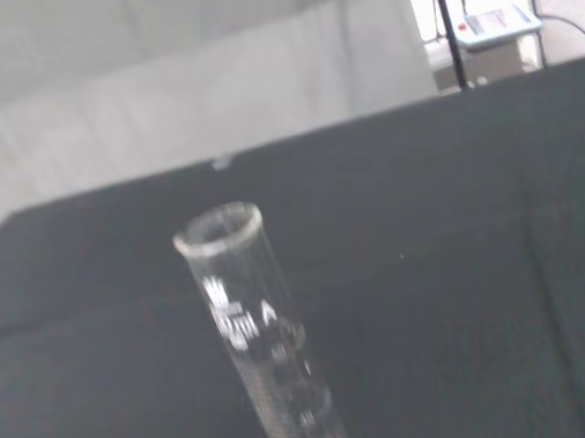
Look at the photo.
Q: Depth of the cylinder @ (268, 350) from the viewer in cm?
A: 22.3 centimetres
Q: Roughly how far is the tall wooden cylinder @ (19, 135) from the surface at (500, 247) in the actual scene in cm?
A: There isn't a tall wooden cylinder in this view.
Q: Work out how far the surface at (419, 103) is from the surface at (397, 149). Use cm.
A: 12.8 centimetres
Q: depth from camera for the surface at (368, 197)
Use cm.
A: 67.6 centimetres
